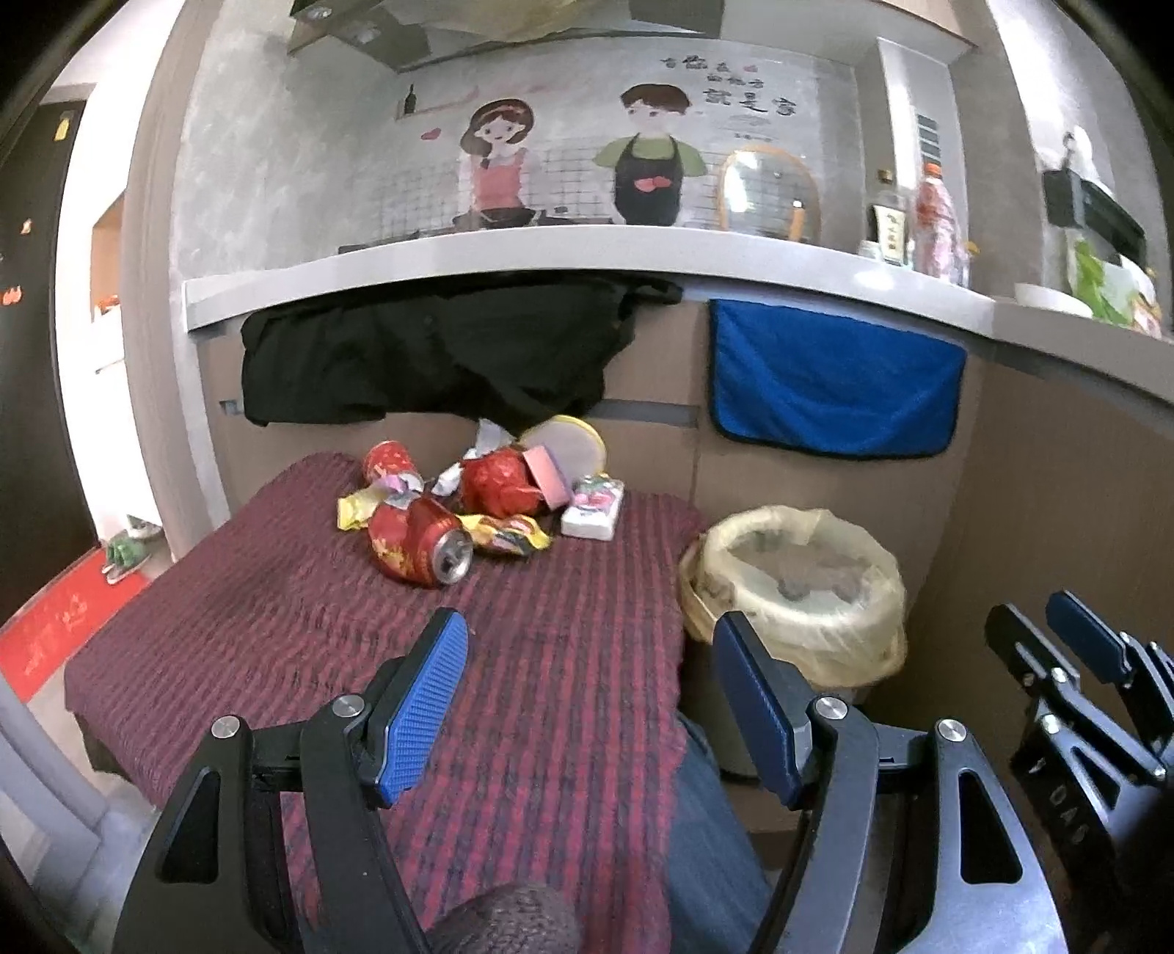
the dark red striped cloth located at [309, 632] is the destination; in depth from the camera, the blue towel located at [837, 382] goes closer
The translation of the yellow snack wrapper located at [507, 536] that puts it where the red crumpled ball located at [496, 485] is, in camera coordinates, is 1.6 cm left, 5.0 cm up and 2.7 cm forward.
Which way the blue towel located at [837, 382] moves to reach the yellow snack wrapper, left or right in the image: left.
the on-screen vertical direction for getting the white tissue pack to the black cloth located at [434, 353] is up
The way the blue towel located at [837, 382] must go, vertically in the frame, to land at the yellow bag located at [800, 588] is down.
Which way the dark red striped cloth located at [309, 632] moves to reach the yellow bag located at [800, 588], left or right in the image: right.
